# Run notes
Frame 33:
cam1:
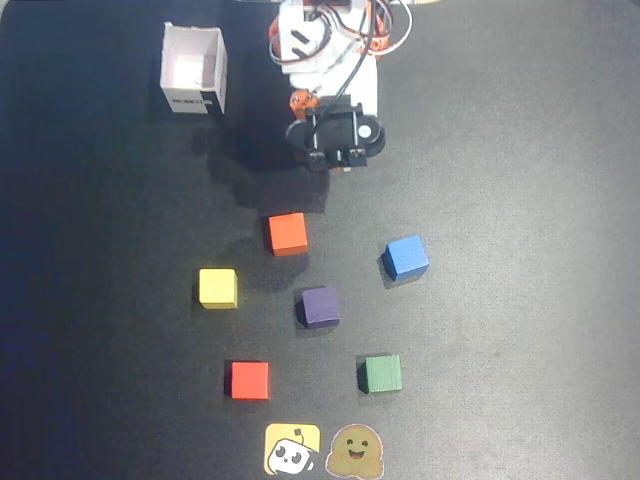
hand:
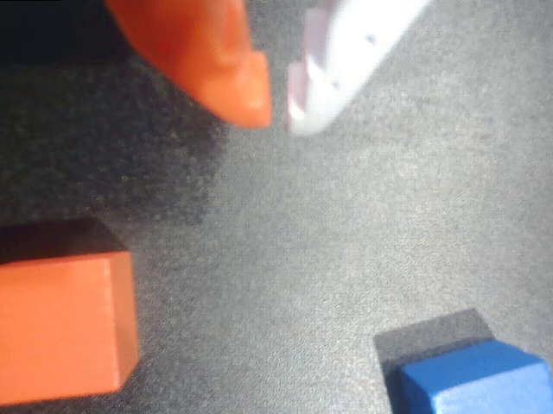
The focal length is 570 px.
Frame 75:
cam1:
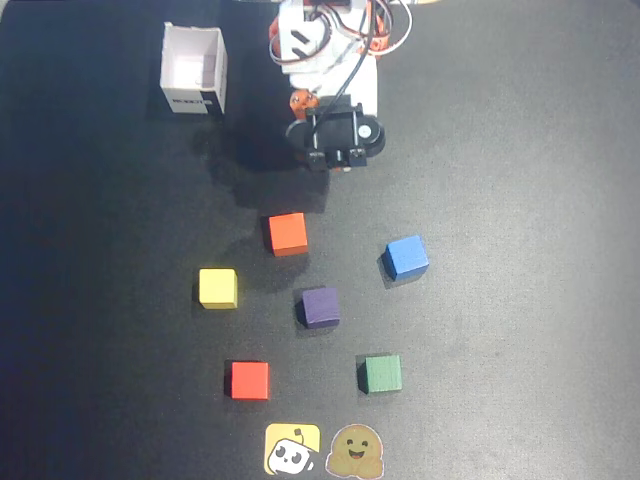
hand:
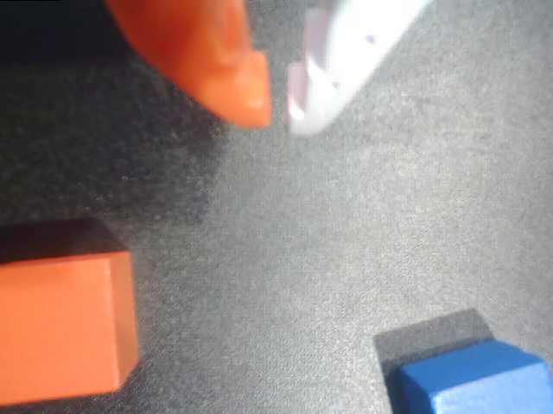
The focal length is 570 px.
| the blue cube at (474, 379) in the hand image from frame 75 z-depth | 12.9 cm |
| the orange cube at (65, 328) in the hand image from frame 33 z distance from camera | 12.3 cm |
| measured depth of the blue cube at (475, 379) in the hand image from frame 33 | 13.1 cm |
